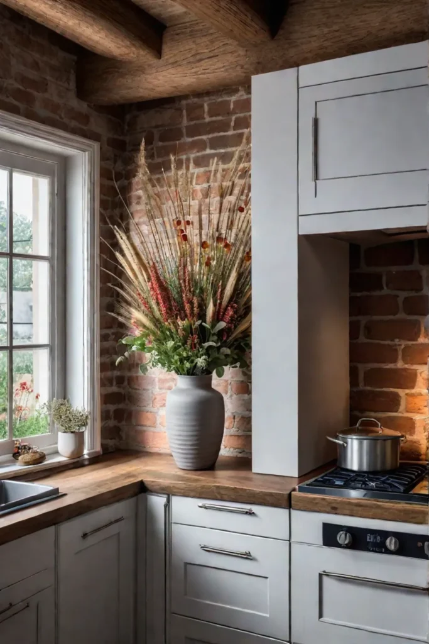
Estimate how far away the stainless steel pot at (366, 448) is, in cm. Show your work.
Edge pixels: (326, 438), (405, 438)
Physical size ≈ 32.7 cm
Size in the image = 405 - 326 = 79 px
Focal length ≈ 680 px
Distance from the camera = focal length · physical size / size in the image = 680 · 32.7 / 79 = 281.5 cm
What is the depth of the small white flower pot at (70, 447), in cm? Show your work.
Edge pixels: (70, 432), (70, 459)
Physical size ≈ 13.1 cm
Size in the image = 459 - 432 = 27 px
Distance from the camera = focal length · physical size / size in the image = 680 · 13.1 / 27 = 329.9 cm
